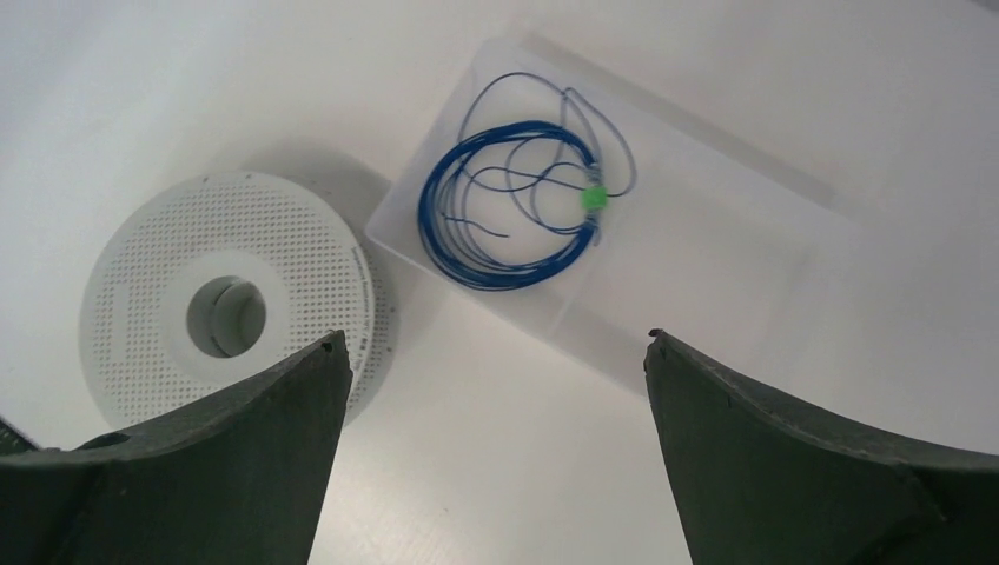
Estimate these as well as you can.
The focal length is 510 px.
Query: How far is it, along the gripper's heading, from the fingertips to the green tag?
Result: Approximately 210 mm
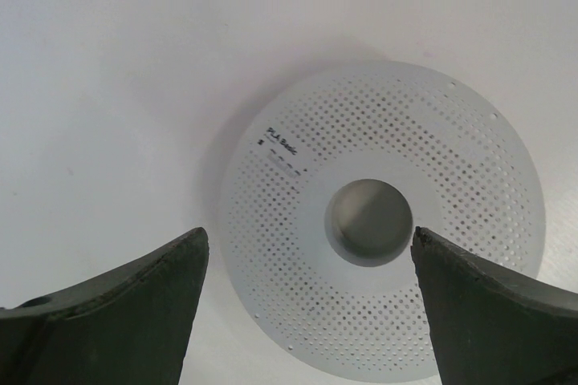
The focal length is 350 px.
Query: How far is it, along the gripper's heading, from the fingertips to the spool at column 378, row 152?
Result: Approximately 71 mm
